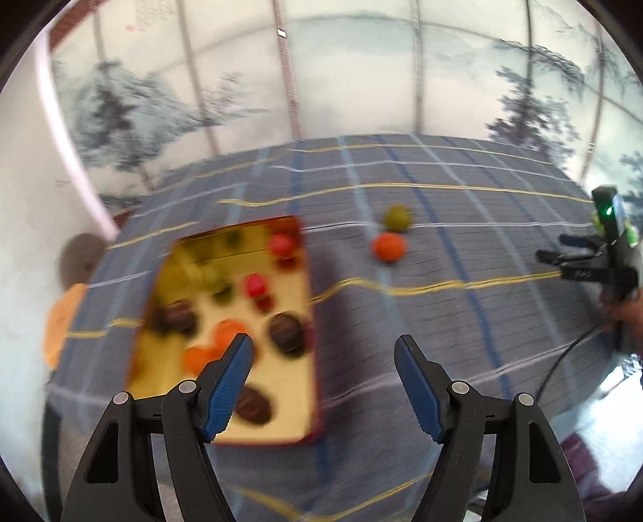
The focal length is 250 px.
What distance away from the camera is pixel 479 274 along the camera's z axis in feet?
0.84

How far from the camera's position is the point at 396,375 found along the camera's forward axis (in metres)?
0.16

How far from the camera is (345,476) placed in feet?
0.41

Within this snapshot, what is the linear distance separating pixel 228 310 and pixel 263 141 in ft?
3.04

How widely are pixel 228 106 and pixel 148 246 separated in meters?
0.83

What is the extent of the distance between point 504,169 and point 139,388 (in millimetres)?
768

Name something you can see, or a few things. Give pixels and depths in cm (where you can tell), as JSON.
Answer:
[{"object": "small orange fruit", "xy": [388, 247], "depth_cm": 26.6}, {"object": "grey round stone", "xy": [80, 257]}, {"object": "red tin tray", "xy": [314, 386]}, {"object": "orange stool", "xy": [60, 317]}, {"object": "green fruit", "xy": [397, 217], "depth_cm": 29.9}]

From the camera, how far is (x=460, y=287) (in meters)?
0.25

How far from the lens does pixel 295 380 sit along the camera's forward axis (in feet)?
0.68

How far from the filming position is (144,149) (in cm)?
96.1

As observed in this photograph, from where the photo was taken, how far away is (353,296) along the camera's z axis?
23.2 centimetres

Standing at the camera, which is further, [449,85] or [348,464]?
[449,85]

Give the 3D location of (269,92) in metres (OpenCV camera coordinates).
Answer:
(-0.209, -0.703, 0.763)

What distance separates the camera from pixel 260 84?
742mm

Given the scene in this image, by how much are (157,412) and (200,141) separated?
4.274ft

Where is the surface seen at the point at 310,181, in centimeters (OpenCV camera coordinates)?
(-2.3, -16.6, 43.2)

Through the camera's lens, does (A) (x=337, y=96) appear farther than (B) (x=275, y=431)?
Yes
